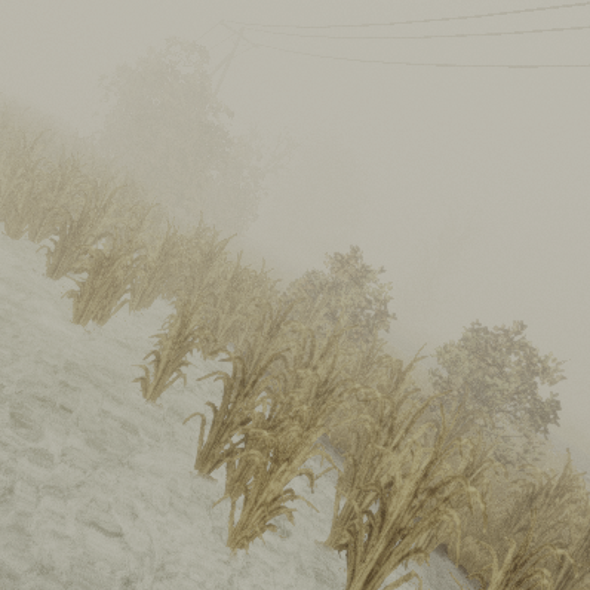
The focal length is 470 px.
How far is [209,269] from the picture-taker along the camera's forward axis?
876 centimetres

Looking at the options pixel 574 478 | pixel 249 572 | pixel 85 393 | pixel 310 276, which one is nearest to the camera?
pixel 249 572

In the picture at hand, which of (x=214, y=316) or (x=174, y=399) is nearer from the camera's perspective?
(x=174, y=399)

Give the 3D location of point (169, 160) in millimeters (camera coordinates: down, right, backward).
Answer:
(-6013, -5637, -20913)

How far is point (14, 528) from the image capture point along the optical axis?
319cm

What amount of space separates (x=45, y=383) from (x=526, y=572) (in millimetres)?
4789

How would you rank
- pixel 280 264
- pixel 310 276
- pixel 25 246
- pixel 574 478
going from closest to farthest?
pixel 574 478, pixel 25 246, pixel 310 276, pixel 280 264

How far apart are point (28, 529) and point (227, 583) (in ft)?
5.07

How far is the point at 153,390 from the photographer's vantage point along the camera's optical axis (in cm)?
554

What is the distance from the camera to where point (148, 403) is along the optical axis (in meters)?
5.53

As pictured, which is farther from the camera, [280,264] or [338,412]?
[280,264]

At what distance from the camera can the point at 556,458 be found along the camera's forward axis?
554 inches

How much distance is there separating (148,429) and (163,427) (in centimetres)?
23

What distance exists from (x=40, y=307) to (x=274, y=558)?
15.9ft

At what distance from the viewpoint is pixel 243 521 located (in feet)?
12.7

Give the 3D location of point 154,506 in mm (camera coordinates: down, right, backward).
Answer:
(1843, -1234, -4141)

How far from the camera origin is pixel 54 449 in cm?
413

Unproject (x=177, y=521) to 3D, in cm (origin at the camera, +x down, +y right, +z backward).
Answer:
(196, -103, -412)

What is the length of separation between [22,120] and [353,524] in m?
18.4

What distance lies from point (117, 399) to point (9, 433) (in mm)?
1531

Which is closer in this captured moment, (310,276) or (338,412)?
(338,412)

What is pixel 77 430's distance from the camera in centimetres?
456
